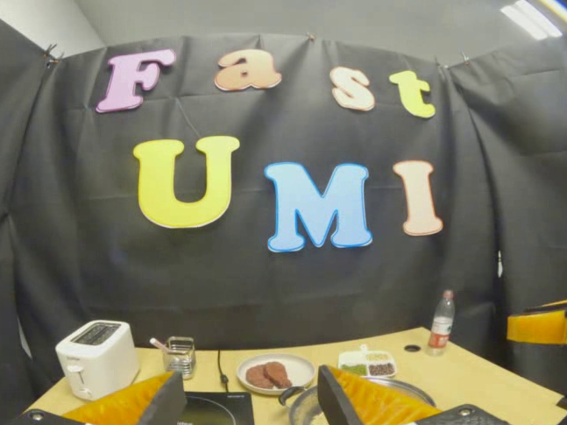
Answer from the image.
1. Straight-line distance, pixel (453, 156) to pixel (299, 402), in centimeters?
~112.2cm
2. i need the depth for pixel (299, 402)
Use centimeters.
Maybe 44.9cm.
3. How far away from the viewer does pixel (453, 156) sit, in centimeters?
I'd say 99.8cm.
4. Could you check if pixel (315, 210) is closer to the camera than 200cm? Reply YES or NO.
YES
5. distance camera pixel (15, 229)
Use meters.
Looks like 0.677m.
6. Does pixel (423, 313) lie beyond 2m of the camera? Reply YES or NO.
NO
